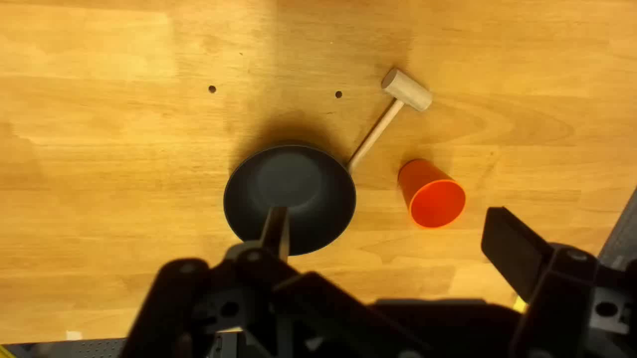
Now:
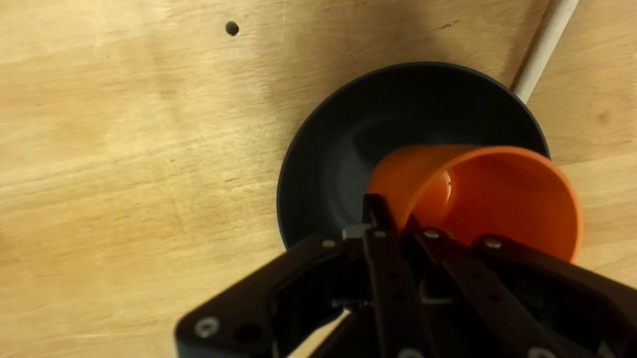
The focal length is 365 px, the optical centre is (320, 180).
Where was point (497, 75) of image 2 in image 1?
[352, 142]
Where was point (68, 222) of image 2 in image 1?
[89, 173]
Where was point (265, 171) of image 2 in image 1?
[217, 166]
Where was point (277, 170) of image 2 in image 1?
[225, 167]
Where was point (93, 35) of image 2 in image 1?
[126, 75]
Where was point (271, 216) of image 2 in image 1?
[217, 189]
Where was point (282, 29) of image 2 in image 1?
[241, 95]
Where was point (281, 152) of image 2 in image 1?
[229, 158]
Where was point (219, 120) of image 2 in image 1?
[195, 135]
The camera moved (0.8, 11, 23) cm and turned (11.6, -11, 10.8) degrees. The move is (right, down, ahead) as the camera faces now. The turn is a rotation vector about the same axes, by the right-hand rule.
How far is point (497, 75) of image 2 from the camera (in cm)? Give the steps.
In image 1: (352, 142)
Lens distortion: small
Corrected for the turn = (352, 142) rotated by (-11.6, 11, -10.8) degrees = (423, 204)
Shift in y = 204 - 75 = 129 px
Pixels from centre = 204 - 180 = 24 px
Depth = (focal length * move down - pixels from centre * move ahead) / shift = (365 * 11 - 24 * 23) / 129 = (4015 - 552) / 129 = 3463 / 129 = 26.8 cm
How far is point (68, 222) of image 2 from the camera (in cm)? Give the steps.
In image 1: (89, 173)
Lens distortion: small
Corrected for the turn = (89, 173) rotated by (-11.6, 11, -10.8) degrees = (182, 279)
Shift in x = 182 - 68 = 114 px
Pixels from centre = 182 - 320 = -138 px
Depth = (focal length * move right - pixels from centre * move ahead) / shift = (365 * 0.8 - (-138) * 23) / 114 = (292 - (-3174)) / 114 = 3466 / 114 = 30.4 cm
